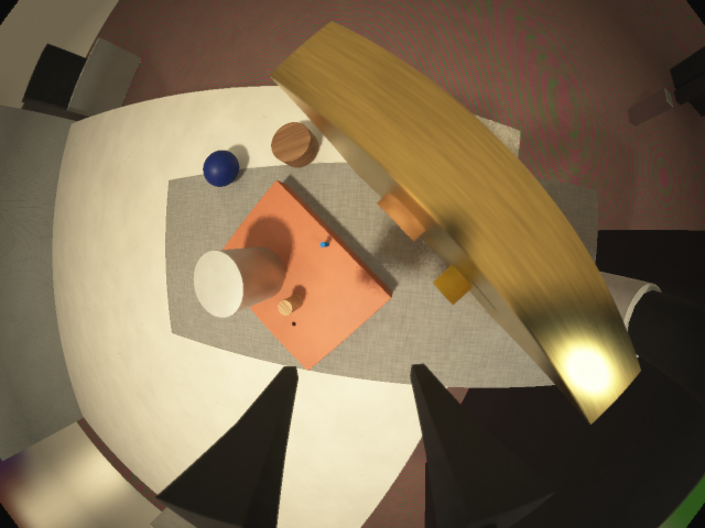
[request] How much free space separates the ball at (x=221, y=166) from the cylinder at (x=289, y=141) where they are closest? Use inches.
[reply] 1.8 in
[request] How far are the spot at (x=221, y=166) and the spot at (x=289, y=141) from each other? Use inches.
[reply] 2.8 in
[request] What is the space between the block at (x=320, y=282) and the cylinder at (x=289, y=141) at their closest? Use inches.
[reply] 0.7 in
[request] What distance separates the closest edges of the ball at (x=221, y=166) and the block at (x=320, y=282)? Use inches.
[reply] 1.8 in
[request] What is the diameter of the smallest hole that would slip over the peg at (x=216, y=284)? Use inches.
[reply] 1.9 in
